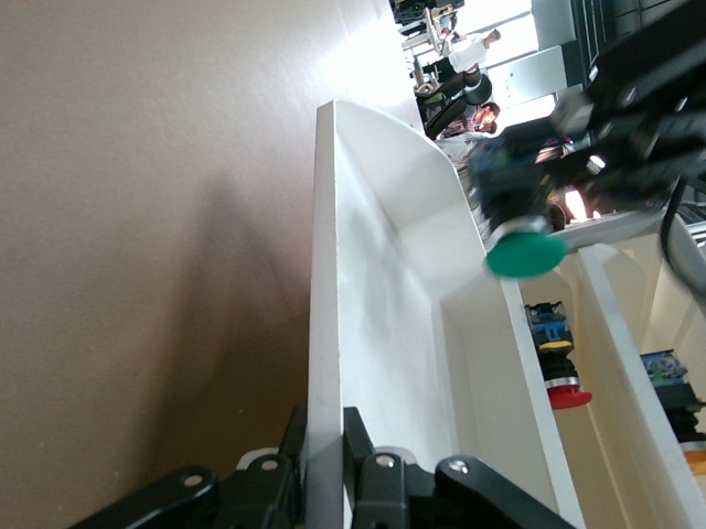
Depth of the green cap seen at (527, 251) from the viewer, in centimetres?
That's 26.2 centimetres.
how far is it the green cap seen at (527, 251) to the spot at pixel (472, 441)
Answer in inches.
Close to 6.3 inches.
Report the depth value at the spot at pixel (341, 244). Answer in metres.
It's 0.251 metres away.
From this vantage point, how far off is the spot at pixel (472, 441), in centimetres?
Roughly 33.0 centimetres from the viewpoint.
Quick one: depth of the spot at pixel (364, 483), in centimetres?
Somewhere near 10.4 centimetres.
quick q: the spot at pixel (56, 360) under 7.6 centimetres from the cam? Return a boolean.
False
